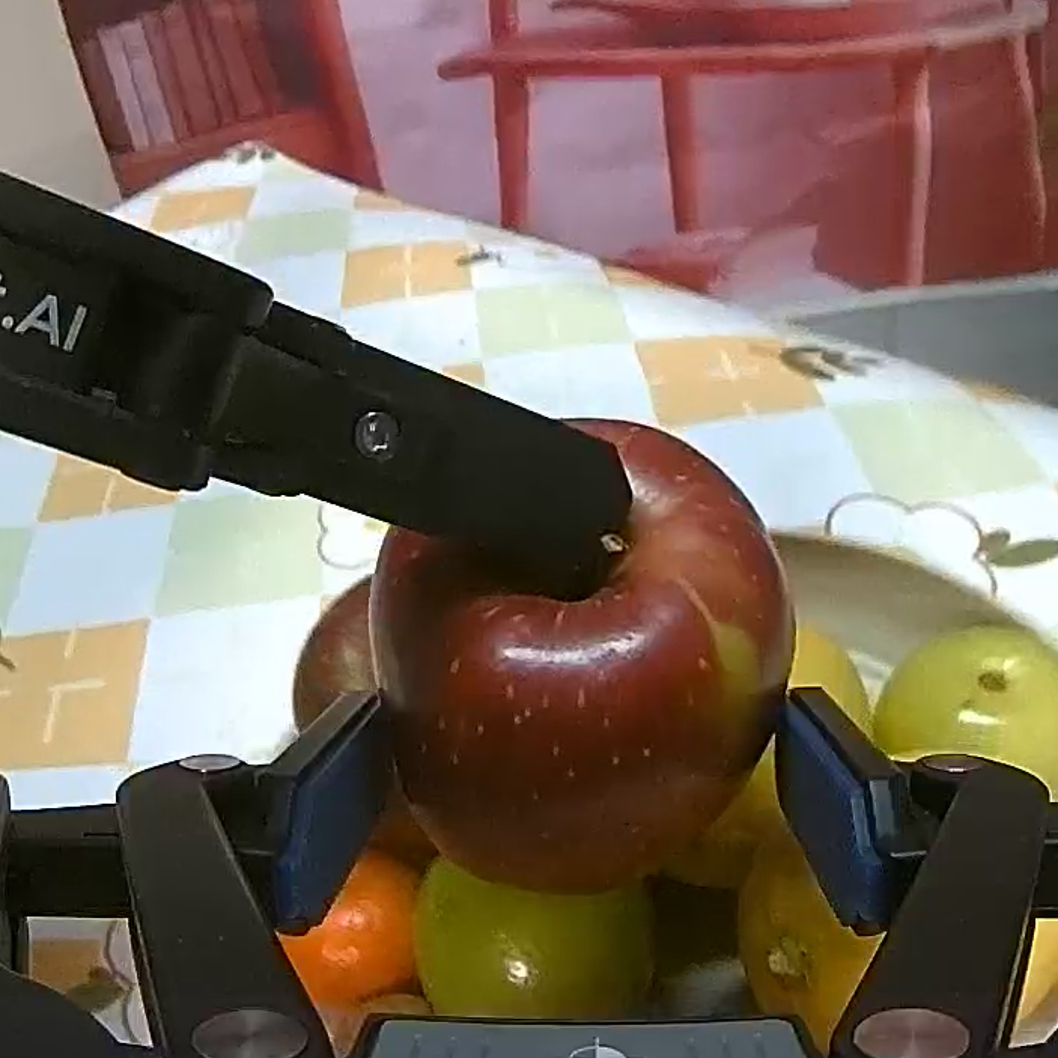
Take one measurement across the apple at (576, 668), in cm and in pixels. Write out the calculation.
Actual size: about 5.3 cm
Opposite edges: (398, 776), (774, 549)
Size in the image = sqrt((774 - 398)^2 + (776 - 549)^2) = 439 px
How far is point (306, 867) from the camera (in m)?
0.099
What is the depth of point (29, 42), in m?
1.029
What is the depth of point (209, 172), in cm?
60.3
